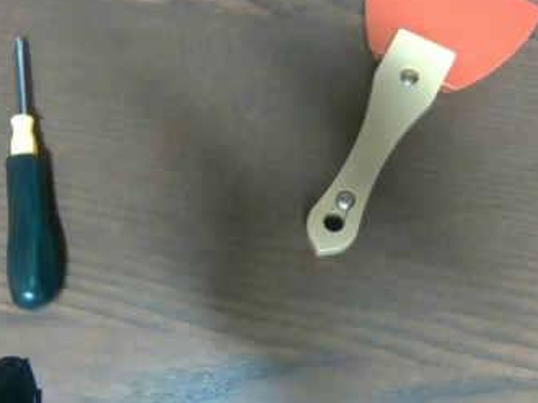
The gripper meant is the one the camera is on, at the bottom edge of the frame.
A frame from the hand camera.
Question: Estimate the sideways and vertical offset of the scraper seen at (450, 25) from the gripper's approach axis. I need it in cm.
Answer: 8.5 right; 3.3 up

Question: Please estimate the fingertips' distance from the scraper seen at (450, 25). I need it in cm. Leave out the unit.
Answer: 25.1

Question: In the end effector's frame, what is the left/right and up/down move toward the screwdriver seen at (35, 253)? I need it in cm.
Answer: 12.4 left; 5.9 down

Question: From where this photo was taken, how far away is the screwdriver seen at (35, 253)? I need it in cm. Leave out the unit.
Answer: 24.9

